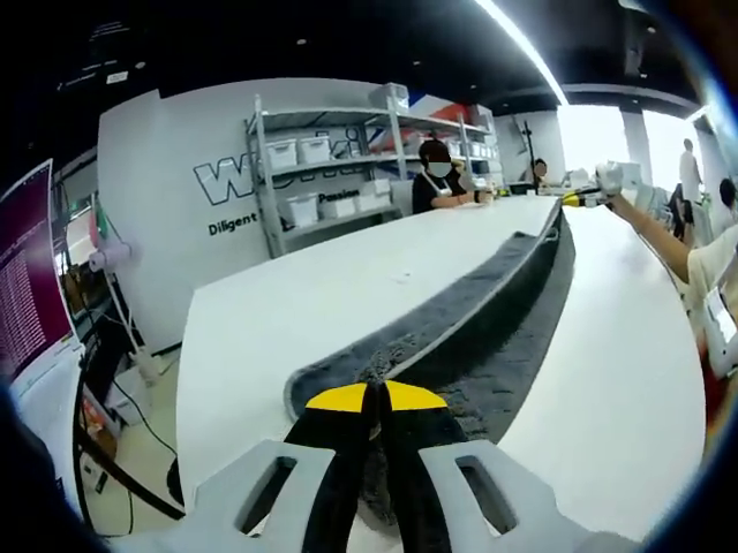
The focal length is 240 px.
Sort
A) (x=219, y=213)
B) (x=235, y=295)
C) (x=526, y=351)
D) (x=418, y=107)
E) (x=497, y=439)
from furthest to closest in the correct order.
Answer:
(x=418, y=107), (x=219, y=213), (x=235, y=295), (x=526, y=351), (x=497, y=439)

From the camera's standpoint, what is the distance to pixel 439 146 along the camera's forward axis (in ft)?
5.078

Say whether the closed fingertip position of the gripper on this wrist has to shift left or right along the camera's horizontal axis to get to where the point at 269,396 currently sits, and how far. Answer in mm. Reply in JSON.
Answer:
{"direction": "left", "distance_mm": 118}

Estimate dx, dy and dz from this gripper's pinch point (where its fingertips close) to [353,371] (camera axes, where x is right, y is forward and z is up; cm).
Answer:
(-1.8, 12.2, -5.2)

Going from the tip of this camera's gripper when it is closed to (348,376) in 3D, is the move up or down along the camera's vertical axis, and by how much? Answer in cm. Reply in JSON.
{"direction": "down", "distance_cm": 5.5}

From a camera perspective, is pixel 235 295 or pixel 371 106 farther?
pixel 371 106

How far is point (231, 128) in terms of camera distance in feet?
6.216

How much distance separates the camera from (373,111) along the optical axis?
222.6 cm

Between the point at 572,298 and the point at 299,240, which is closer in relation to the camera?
the point at 572,298

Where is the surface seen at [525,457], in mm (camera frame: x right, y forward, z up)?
(118, 121, -142)

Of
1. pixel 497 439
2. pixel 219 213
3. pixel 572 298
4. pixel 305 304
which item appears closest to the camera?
pixel 497 439

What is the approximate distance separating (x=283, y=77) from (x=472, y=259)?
3.064 meters

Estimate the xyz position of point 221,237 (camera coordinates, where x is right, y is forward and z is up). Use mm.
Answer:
(-1524, 2110, 382)

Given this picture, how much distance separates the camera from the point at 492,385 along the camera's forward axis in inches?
7.63

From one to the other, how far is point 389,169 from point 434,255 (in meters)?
2.946

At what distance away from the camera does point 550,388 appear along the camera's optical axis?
0.174 meters

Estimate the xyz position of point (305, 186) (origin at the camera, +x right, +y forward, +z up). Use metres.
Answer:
(-0.774, 2.578, 1.020)

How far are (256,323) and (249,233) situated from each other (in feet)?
7.264

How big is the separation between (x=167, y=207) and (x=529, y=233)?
8.854 ft

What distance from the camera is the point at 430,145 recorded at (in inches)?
61.38

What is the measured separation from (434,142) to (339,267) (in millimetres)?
1417

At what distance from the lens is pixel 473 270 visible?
0.462m

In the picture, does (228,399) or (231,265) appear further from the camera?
(231,265)

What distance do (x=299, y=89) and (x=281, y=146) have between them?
1248 millimetres

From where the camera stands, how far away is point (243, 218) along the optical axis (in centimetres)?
222.4

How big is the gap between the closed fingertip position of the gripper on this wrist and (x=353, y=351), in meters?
0.161

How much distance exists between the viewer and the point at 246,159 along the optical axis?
82.58 inches
